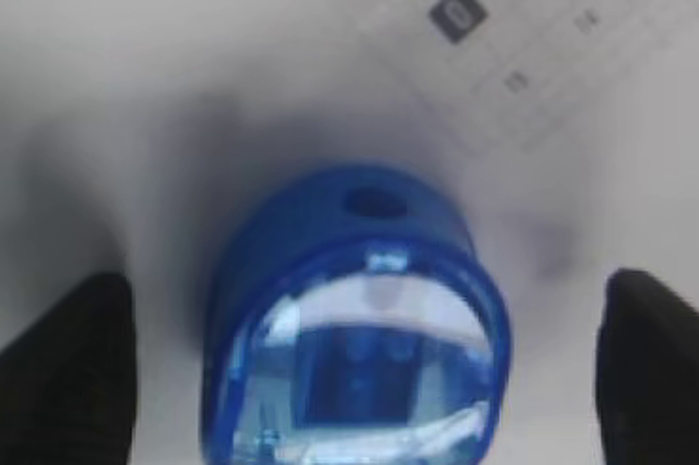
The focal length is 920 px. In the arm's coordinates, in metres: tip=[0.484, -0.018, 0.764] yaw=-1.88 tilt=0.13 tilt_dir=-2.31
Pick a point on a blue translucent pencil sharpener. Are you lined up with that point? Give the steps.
Blue translucent pencil sharpener: at (357, 341)
Where the gripper would land: (364, 340)
Error right in the picture ≈ -0.002 m
Error up in the picture ≈ 0.010 m
Picture right, in the arm's axes = (cos(yaw), sin(yaw)) = (cos(-1.88), sin(-1.88)) = (-0.304, -0.953)
Picture up, in the arm's axes = (-sin(yaw), cos(yaw)) = (0.953, -0.304)
Move = error right × picture right + error up × picture up = -0.002 × (-0.304, -0.953) + 0.010 × (0.953, -0.304) = (0.010, -0.001) m
Target = tip + move = (0.484, -0.018) + (0.010, -0.001) = (0.494, -0.019) m
Distance to move = √(0.010² + (-0.001)²) = 0.010 m
Lined up (within 0.02 m)? 0.010 < 0.02, so yes
